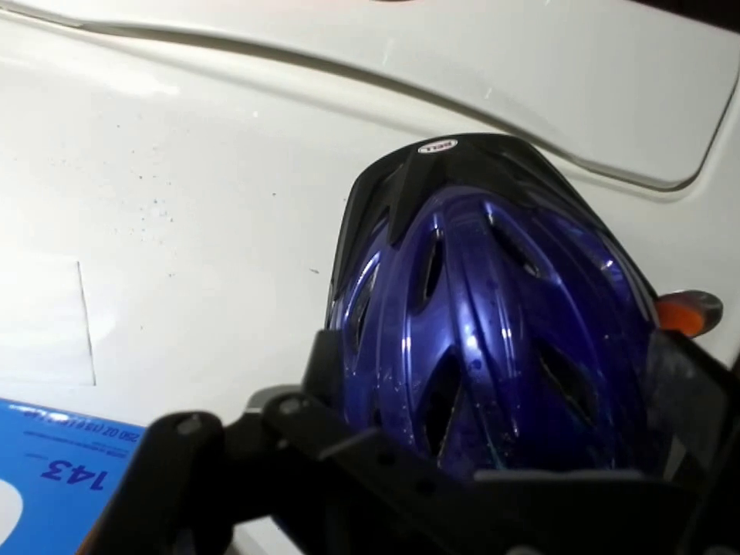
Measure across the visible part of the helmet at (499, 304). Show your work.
Real size ≈ 19.1 cm
Edges: (328, 309), (653, 300)
Size in the image = √((653 − 328)² + (309 − 300)²) = 325 px
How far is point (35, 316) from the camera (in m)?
0.422
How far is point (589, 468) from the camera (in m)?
0.279
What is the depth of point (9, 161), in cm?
38.3
